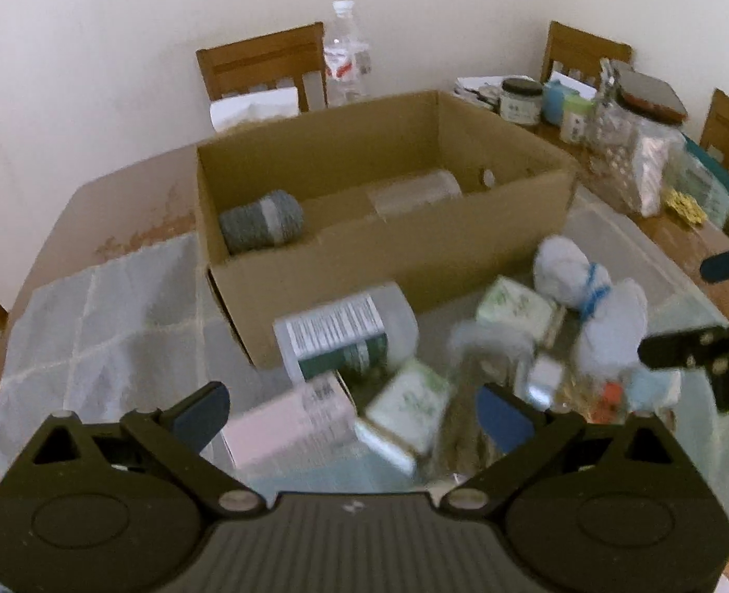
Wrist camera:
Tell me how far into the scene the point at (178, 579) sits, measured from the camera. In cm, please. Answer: 4.0 cm.
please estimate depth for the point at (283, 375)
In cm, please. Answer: 27.6 cm.
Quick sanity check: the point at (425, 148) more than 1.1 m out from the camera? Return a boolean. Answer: False
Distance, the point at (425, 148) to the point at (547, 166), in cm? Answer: 18.5 cm.
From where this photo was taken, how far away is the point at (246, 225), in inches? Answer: 13.9 in.
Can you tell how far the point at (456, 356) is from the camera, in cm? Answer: 21.6 cm.
